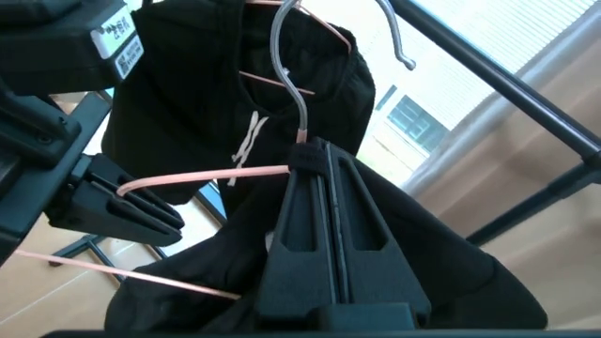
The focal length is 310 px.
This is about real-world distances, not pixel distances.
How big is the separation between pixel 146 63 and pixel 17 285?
92.2cm

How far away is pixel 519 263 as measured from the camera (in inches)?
23.41

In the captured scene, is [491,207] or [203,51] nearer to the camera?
[203,51]

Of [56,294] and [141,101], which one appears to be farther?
[56,294]

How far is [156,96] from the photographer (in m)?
0.481

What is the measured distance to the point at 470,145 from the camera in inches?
21.33

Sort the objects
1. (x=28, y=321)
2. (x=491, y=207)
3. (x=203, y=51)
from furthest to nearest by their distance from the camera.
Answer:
(x=28, y=321) > (x=491, y=207) > (x=203, y=51)

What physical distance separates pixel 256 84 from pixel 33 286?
0.995 m

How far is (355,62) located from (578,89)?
0.332 m

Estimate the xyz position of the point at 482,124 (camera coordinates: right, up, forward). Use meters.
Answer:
(0.313, 0.080, 0.521)

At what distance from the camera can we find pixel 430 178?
1.939 ft

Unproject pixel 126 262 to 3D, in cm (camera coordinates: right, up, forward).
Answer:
(-62.8, -33.0, 107.6)

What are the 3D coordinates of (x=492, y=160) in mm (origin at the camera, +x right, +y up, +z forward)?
(340, 19, 536)

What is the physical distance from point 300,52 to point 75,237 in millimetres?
1074

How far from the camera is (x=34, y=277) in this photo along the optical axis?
927 millimetres

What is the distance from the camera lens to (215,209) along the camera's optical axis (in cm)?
134.8

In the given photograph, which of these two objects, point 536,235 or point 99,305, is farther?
point 99,305

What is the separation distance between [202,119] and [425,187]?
0.442 meters

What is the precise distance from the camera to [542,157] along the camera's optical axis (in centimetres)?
49.6

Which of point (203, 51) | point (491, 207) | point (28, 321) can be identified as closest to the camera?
point (203, 51)

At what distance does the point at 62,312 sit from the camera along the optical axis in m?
0.909

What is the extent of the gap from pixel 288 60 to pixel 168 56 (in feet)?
0.577

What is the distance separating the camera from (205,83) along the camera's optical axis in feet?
1.503
